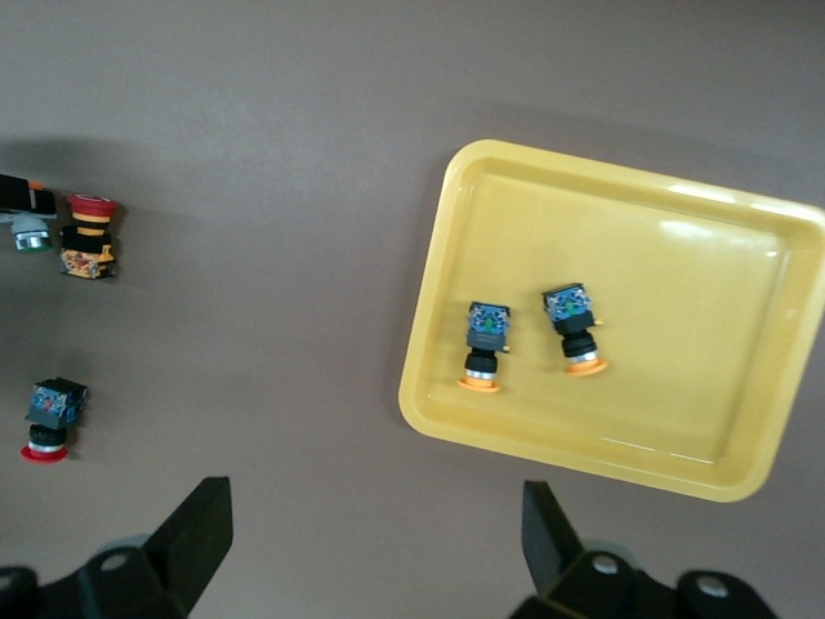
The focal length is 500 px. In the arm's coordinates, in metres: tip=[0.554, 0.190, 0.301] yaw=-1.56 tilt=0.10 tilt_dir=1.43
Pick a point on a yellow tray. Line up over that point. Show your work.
Yellow tray: pixel (438, 270)
Where the gripper would land: (431, 344)
Offset right in the picture ~ 0.009 m
Offset up in the picture ~ 0.067 m
Picture right, in the arm's axes = (cos(yaw), sin(yaw)) = (cos(-1.56), sin(-1.56)) = (0.011, -1.000)
Picture up, in the arm's axes = (-sin(yaw), cos(yaw)) = (1.000, 0.011)
Move = offset right * picture right + offset up * picture up = 0.009 * (0.011, -1.000) + 0.067 * (1.000, 0.011) = (0.067, -0.008) m
New position = tip + move = (0.554, 0.190) + (0.067, -0.008) = (0.621, 0.182) m
Distance to move = sqrt(0.067**2 + (-0.008)**2) = 0.067 m
Lined up to begin with (within 0.02 m)? 0.067 >= 0.02, so no
